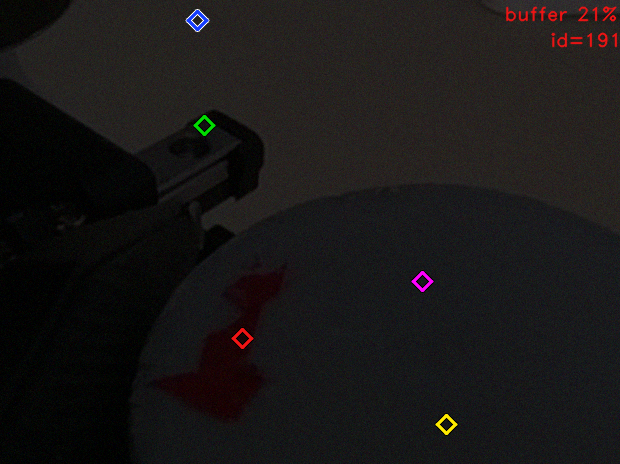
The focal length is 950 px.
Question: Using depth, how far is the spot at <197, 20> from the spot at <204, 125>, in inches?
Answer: 15.5 in

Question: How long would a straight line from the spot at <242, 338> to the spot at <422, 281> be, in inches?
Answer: 0.6 in

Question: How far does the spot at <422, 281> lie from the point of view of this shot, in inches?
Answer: 3.1 in

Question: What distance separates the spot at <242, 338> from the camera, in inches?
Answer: 3.0 in

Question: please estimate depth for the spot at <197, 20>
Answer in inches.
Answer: 21.2 in

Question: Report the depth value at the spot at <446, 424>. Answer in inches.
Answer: 2.7 in

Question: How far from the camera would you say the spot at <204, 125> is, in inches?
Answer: 6.3 in

